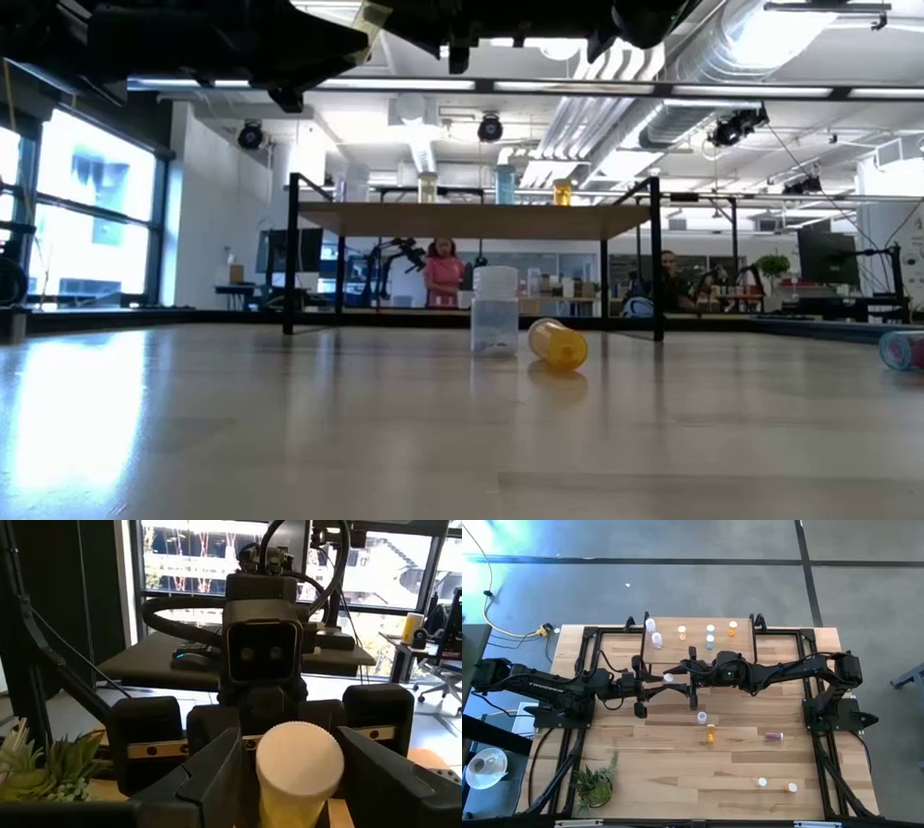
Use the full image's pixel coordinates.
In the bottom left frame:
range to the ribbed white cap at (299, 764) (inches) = 3.3
